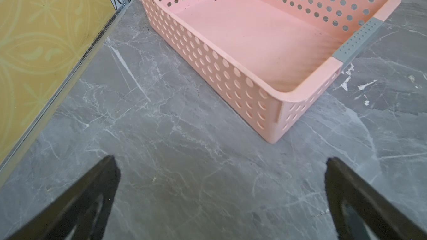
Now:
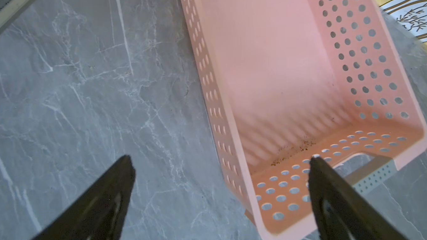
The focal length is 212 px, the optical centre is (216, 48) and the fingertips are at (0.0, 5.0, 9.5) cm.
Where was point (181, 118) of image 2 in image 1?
[202, 112]
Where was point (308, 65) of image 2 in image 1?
[288, 32]
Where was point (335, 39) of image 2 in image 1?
[303, 8]
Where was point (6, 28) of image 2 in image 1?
[52, 115]
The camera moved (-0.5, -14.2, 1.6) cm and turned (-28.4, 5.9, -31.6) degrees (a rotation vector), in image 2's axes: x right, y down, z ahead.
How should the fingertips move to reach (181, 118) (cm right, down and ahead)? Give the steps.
Match in image 1: (202, 112)
Lens distortion: small
Without the rotation = (202, 112) rotated by (28.4, -5.9, 31.6) degrees = (178, -13)
Parallax in y = -13 - 118 = -131 px
Pixels from centre = -13 - 48 = -61 px
Depth = (focal length · move down - pixels from centre · move ahead) / parallax = (212 · (-14.2) - (-61) · 1.6) / (-131) = (-3010.4 - (-97.6)) / (-131) = -2912.8 / (-131) = 22.2 cm
Right of the camera ≈ -3.7 cm
Down from the camera ≈ 6.8 cm
From the fingertips = (right, down, depth) - fingertips = (-3.7, 6.8, 22.2) - (0.0, 5.0, 9.5) = (-3.7, 1.8, 12.7) cm
Between the fingers? no
